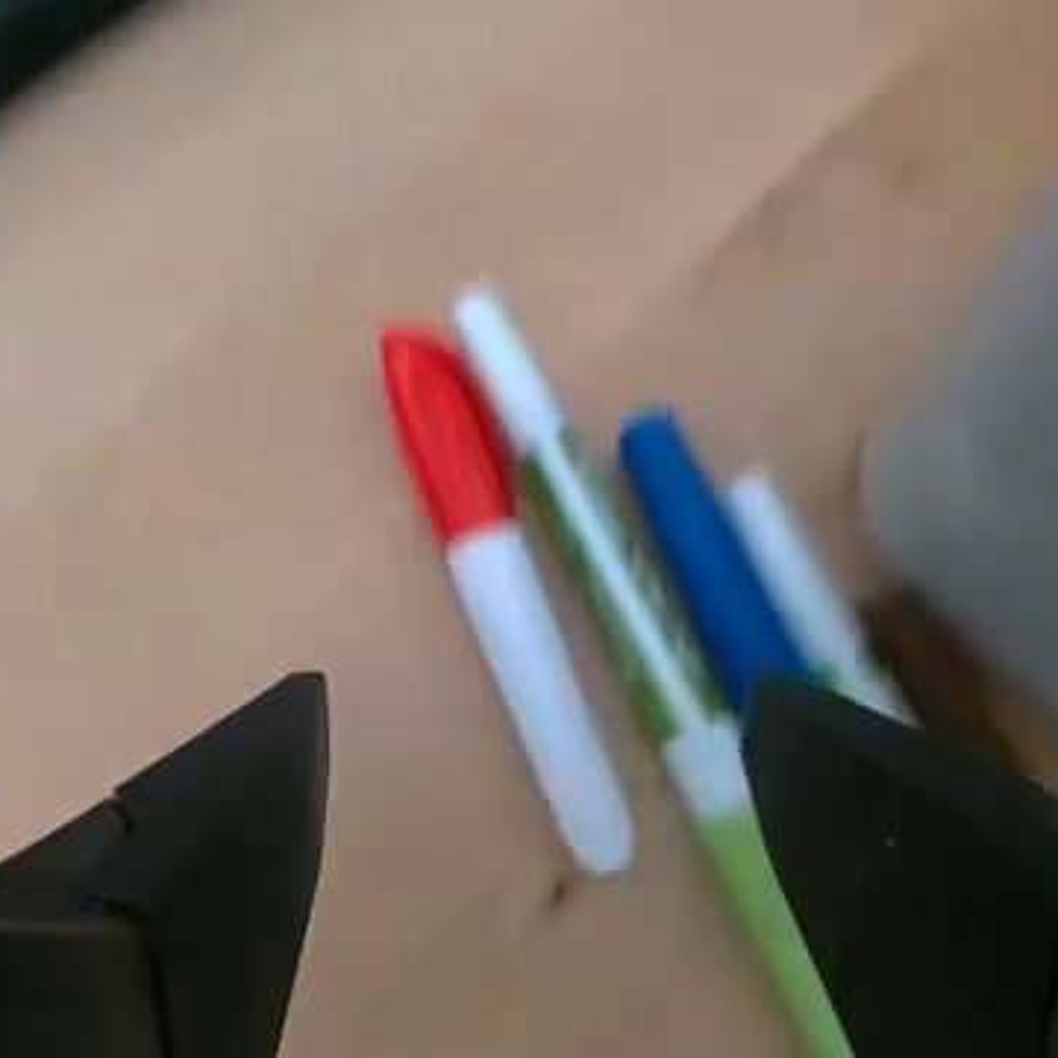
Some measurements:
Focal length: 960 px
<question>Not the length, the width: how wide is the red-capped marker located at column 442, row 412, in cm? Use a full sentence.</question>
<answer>To grasp the red-capped marker located at column 442, row 412, the gripper must open about 1.2 centimeters.</answer>
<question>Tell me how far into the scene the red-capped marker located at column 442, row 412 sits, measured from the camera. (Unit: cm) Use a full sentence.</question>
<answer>From the lens, the red-capped marker located at column 442, row 412 is about 15.0 centimeters away.</answer>
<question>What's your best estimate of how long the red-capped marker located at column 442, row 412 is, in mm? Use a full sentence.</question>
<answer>The estimate for the length of the red-capped marker located at column 442, row 412 is 88 millimeters.</answer>
